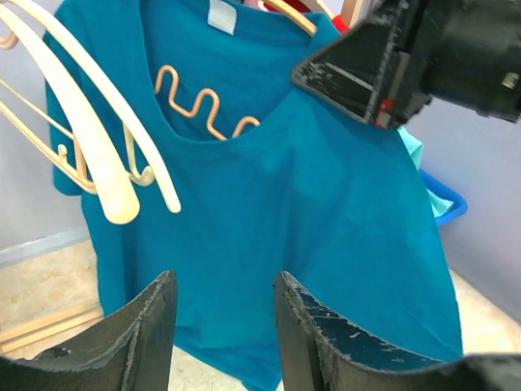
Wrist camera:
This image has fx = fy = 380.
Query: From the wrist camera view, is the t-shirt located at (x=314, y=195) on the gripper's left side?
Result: No.
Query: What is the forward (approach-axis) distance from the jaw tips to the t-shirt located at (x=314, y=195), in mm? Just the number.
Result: 143
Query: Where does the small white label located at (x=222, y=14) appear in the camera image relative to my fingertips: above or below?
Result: Above.
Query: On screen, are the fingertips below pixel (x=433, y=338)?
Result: No.
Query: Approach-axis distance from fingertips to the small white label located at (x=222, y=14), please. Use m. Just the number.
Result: 0.241
